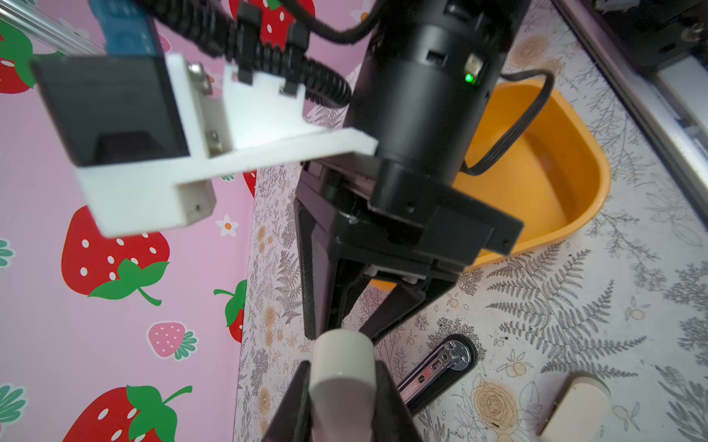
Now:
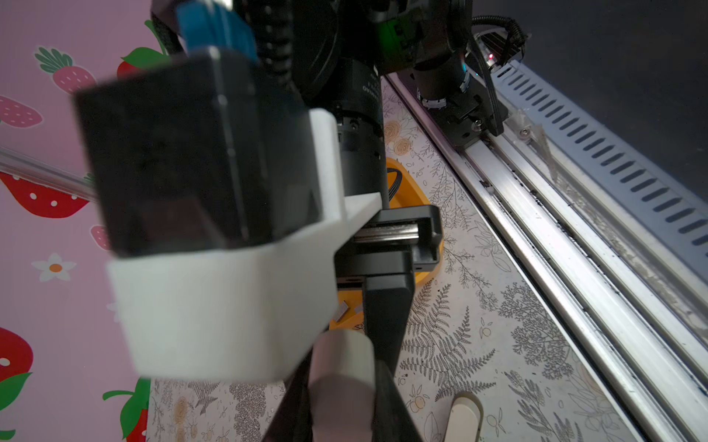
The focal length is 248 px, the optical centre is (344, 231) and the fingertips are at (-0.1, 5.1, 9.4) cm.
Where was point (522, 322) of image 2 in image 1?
[704, 314]
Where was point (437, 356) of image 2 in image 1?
[553, 327]
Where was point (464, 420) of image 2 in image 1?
[591, 401]
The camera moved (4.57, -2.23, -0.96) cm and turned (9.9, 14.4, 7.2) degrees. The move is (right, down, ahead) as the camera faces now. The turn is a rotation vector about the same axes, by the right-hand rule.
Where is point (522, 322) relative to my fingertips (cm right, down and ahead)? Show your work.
In image 1: (704, 314)
Lens distortion: small
Corrected for the turn = (704, 314) rotated by (-9.9, -14.4, -7.2) degrees = (579, 302)
Shift in x = 579 − 522 = 57 px
Pixels from centre = 579 − 344 = 235 px
Depth = (focal length × move right − pixels from centre × move ahead) ÷ shift = (248 × 4.57 − 235 × (-0.96)) ÷ 57 = (1133.36 − (-225.6)) ÷ 57 = 1358.96 ÷ 57 = 23.8 cm
Right of the camera ≈ 17.2 cm
Down from the camera ≈ 8.3 cm
From the fingertips = (right, down, depth) − fingertips = (17.2, 8.3, 23.8) − (-0.1, 5.1, 9.4) = (17.3, 3.2, 14.4) cm
If I closed now, would that point be between the fingertips? no
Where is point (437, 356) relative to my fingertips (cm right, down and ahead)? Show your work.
In image 1: (553, 327)
Lens distortion: small
Corrected for the turn = (553, 327) rotated by (-9.9, -14.4, -7.2) degrees = (485, 338)
Shift in x = 485 − 437 = 48 px
Pixels from centre = 485 − 344 = 141 px
Depth = (focal length × move right − pixels from centre × move ahead) ÷ shift = (248 × 4.57 − 141 × (-0.96)) ÷ 48 = (1133.36 − (-135.36)) ÷ 48 = 1268.72 ÷ 48 = 26.4 cm
Right of the camera ≈ 10.0 cm
Down from the camera ≈ 12.5 cm
From the fingertips = (right, down, depth) − fingertips = (10.0, 12.5, 26.4) − (-0.1, 5.1, 9.4) = (10.1, 7.4, 17.0) cm
If I closed now, would that point be between the fingertips? no
